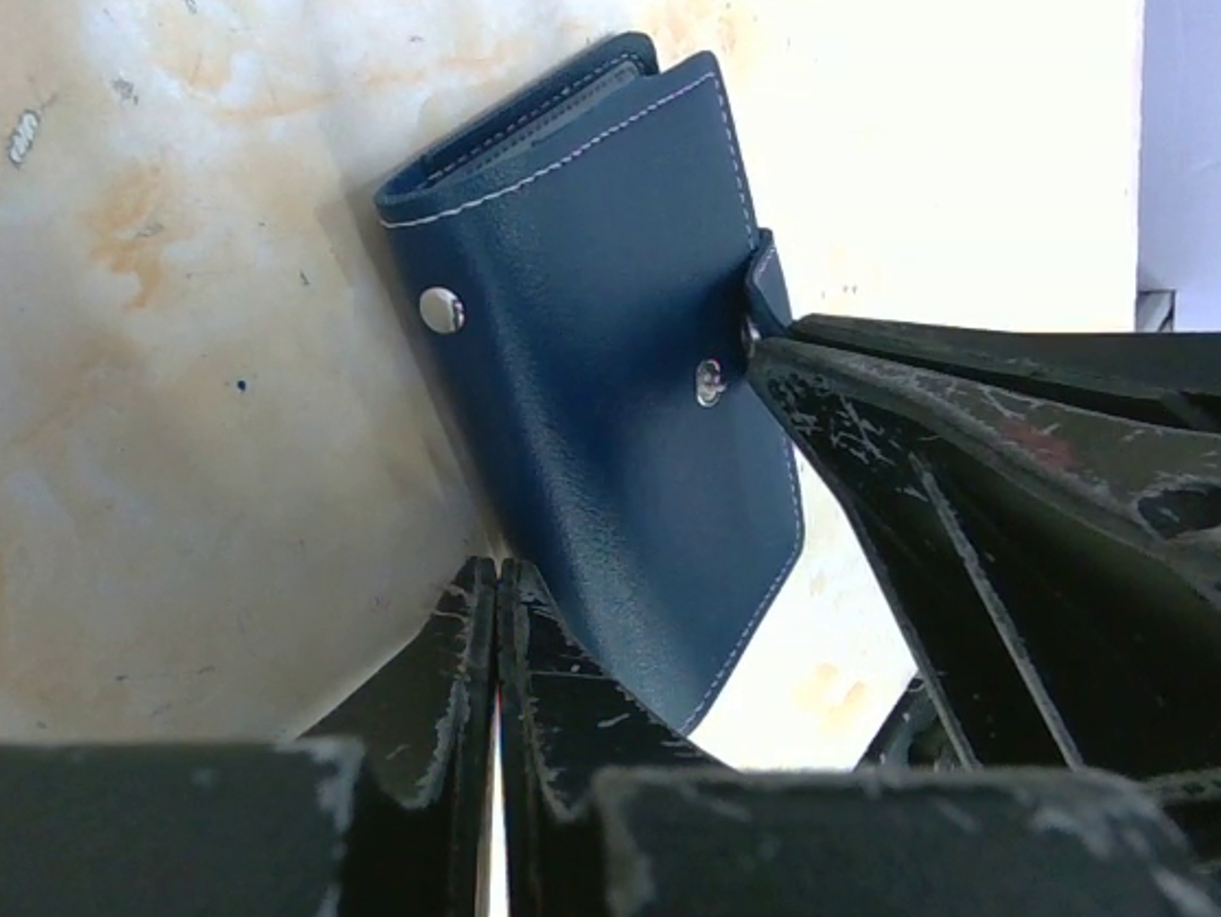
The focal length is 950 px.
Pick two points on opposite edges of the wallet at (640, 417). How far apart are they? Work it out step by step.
Real size ≈ 11.4 cm
Edges: (530, 86), (725, 674)
Size in the image = √((725 − 530)² + (674 − 86)²) = 619 px
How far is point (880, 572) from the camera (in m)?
0.152
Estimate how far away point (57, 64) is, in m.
0.099
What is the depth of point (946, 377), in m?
0.132
